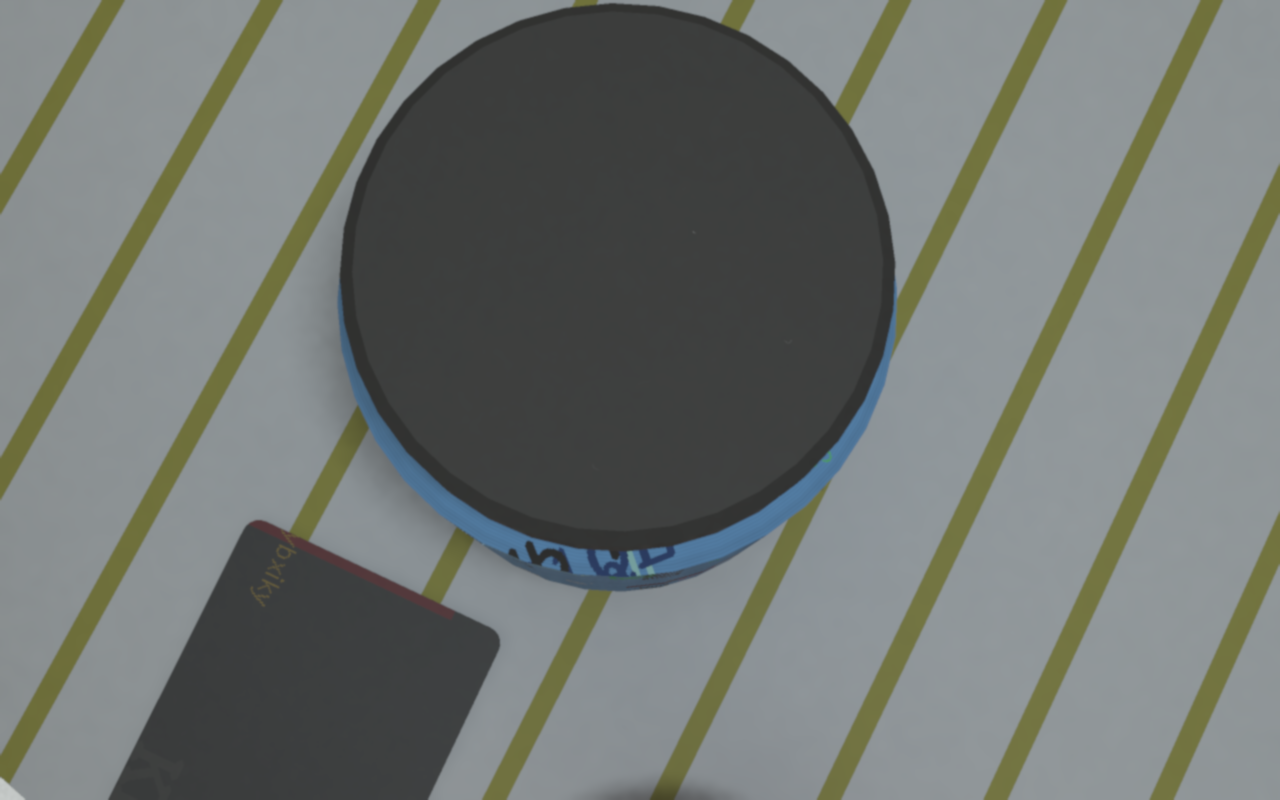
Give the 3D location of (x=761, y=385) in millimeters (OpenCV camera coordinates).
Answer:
(16, -2, 221)

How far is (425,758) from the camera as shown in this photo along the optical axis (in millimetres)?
313

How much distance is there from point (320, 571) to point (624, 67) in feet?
0.437

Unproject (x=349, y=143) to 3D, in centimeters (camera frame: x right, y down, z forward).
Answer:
(-5.8, -5.1, 33.1)

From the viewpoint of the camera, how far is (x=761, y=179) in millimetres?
225

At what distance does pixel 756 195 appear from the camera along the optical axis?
0.225 metres

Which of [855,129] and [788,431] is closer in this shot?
[788,431]

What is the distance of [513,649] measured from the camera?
1.041 ft

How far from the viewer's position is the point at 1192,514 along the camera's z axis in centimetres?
32.3

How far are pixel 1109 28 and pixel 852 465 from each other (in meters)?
0.104

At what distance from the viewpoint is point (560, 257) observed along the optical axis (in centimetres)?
22.3

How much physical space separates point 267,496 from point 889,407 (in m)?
0.121

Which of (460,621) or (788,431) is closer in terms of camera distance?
(788,431)

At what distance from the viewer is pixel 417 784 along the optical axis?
0.312 meters

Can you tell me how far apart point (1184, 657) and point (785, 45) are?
143 mm

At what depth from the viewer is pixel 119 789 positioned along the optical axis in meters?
0.312
